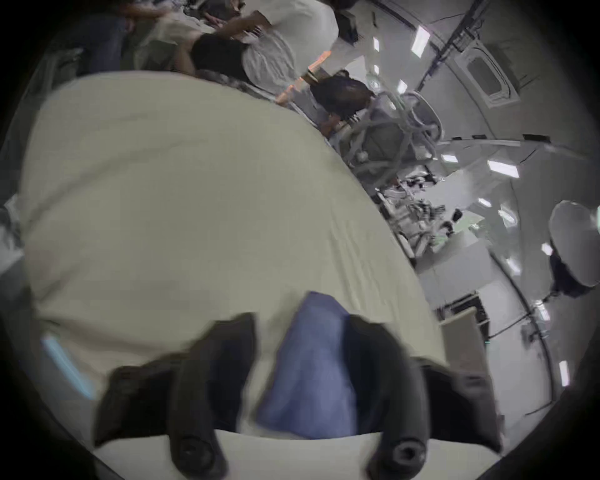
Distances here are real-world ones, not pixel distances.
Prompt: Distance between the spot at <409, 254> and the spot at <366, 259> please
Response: 2948 mm

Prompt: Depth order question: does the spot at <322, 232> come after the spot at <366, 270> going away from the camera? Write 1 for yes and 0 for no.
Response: 0

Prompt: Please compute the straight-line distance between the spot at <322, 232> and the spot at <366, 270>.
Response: 164 mm

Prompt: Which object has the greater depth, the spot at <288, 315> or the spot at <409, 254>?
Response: The spot at <409, 254>

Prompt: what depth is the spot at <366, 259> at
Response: 442 mm

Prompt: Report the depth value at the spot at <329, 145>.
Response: 911 mm

